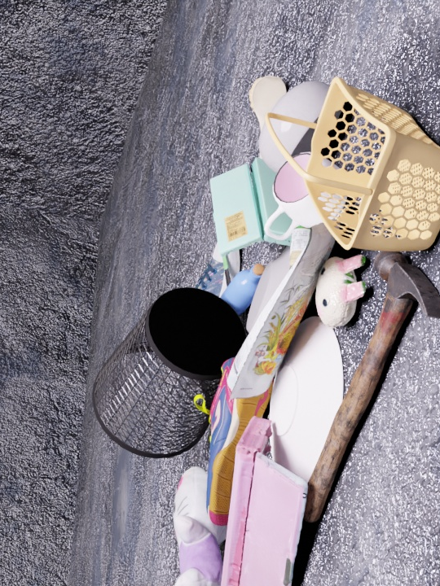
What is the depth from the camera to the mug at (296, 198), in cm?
95.3
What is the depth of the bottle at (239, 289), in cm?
121.7
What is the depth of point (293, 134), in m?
0.962
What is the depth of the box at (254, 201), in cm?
109.8
